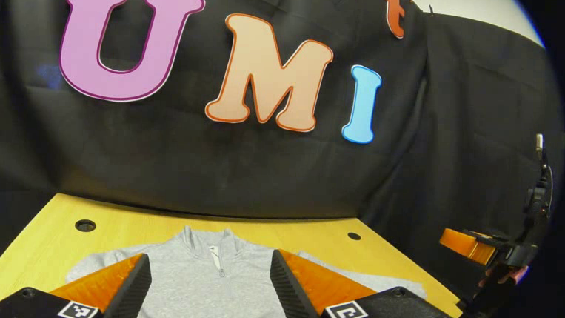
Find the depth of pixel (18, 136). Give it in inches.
about 11.4 in
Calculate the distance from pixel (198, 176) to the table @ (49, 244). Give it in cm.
about 41.0 cm
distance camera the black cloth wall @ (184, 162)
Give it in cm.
about 54.8 cm
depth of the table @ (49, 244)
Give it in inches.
about 10.4 in
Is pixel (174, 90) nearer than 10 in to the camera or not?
no
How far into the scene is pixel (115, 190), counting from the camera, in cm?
about 49.2 cm
